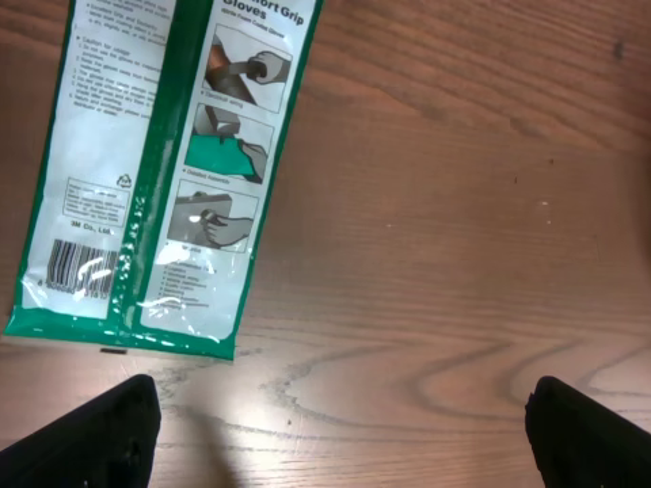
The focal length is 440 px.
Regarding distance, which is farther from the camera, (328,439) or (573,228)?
(573,228)

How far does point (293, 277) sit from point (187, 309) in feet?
0.252

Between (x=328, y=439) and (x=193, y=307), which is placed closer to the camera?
(x=193, y=307)

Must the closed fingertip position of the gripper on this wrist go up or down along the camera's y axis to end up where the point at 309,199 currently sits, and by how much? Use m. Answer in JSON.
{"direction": "up", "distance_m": 0.065}

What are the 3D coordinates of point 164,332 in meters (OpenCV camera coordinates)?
(-0.106, 0.059, 0.294)

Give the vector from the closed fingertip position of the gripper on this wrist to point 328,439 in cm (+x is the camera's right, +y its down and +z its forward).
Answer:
(0.1, 12.7, 26.5)

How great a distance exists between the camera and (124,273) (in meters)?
0.278

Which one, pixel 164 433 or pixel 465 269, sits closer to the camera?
pixel 164 433

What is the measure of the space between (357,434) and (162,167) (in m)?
0.260

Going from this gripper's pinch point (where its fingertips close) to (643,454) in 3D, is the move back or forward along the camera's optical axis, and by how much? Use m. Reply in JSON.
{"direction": "back", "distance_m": 0.035}

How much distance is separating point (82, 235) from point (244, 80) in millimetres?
136

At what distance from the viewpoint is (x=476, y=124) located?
0.340m

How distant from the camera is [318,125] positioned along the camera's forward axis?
30.8 cm

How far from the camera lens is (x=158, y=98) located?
265 millimetres

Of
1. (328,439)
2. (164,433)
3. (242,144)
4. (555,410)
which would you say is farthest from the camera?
(328,439)

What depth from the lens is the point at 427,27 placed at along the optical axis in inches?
12.39

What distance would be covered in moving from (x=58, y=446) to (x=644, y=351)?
0.533 metres

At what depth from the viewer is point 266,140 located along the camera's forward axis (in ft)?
0.946

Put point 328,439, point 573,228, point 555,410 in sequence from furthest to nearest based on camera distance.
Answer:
point 573,228 → point 328,439 → point 555,410

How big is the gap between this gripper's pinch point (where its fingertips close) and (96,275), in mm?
230

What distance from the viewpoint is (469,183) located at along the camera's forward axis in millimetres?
348

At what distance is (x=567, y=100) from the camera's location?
1.171 ft

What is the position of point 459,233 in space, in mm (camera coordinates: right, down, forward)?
(109, -8, 354)

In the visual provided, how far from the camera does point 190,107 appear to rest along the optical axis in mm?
269

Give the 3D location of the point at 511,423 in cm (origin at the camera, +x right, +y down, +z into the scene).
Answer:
(17.8, 17.1, 41.1)

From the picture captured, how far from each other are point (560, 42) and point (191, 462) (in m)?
0.437

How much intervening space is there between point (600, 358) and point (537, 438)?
413 millimetres
